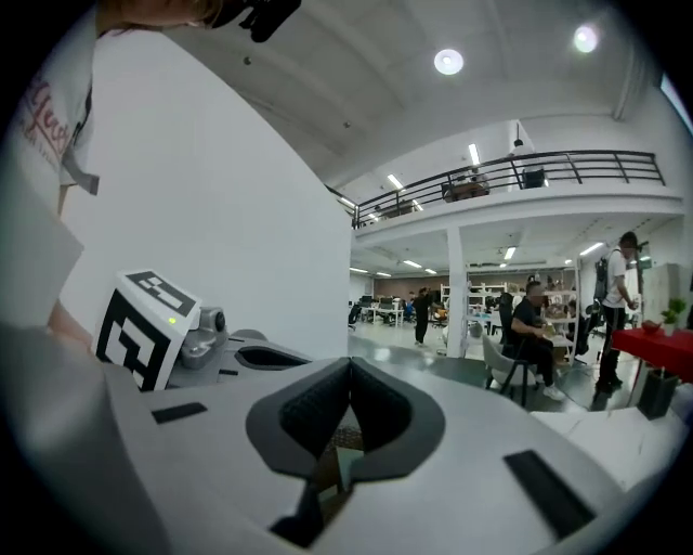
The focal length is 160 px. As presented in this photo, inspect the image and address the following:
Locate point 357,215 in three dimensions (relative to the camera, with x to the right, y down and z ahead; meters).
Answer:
(0.231, -1.725, 4.363)

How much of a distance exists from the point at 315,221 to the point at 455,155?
5455 millimetres

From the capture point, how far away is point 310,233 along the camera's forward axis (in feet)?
4.820

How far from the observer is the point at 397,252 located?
191.94 inches

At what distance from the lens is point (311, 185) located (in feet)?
4.838

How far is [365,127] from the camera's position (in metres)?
3.447

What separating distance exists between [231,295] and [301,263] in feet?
2.071

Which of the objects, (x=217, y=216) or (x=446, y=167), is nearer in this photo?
(x=217, y=216)

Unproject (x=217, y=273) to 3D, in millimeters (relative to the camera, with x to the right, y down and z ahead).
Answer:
(-846, -22, 875)

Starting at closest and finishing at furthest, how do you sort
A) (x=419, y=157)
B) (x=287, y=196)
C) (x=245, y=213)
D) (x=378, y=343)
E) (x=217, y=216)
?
(x=217, y=216) → (x=245, y=213) → (x=287, y=196) → (x=378, y=343) → (x=419, y=157)

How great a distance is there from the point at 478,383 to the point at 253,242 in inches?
110.44

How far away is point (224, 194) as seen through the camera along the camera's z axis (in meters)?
0.884

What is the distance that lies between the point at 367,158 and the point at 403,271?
13.995ft

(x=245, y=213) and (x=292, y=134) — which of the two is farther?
(x=292, y=134)

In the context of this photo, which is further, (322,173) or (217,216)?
(322,173)

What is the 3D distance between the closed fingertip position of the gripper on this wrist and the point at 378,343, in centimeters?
390.5

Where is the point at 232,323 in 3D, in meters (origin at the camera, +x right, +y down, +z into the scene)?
(-0.802, 0.318, 0.954)

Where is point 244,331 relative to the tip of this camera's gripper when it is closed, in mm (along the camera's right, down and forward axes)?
(-733, 326, 892)

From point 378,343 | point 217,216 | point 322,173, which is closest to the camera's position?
point 217,216

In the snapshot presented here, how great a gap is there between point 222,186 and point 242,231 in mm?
347

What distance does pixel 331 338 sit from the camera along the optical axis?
164.7cm

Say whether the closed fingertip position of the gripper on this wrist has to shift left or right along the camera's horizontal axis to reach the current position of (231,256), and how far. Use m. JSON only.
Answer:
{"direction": "left", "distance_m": 0.783}

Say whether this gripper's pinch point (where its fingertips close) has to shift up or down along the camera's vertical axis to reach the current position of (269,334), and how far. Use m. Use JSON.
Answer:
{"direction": "down", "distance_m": 0.396}

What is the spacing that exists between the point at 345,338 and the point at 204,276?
1.478 meters

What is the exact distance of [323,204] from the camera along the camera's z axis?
1589 millimetres

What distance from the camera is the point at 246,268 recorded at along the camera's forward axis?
3.387 ft

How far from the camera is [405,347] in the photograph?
3.304m
